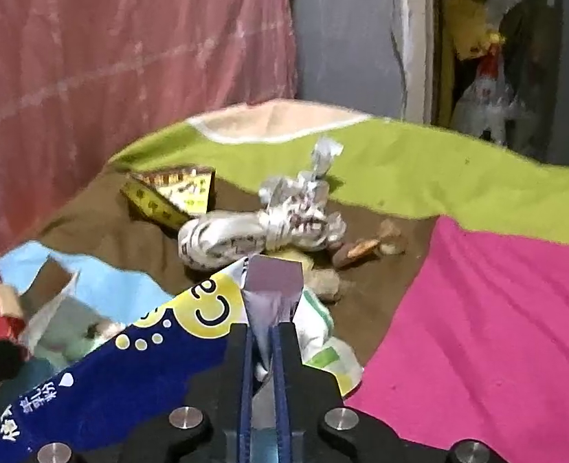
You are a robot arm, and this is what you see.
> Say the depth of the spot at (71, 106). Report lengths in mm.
340 millimetres
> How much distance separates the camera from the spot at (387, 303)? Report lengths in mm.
212 millimetres
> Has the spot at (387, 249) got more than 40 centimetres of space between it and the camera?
no
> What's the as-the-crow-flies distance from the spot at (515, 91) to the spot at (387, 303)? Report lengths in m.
1.552 metres
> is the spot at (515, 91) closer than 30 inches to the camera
no
